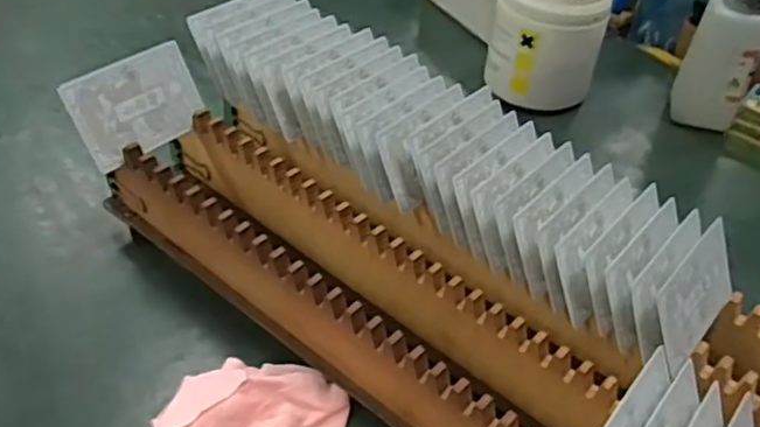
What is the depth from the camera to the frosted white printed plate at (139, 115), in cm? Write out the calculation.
Opposite edges: (77, 132), (191, 75)
Physical span parallel to the image plane ~ 7.9 cm
Span in the image = sqrt((191 - 77)**2 + (132 - 75)**2) = 127 px
Focal length ~ 700 px
Distance from the camera = focal length * physical span / span in the image = 700 * 7.9 / 127 = 43.5 cm
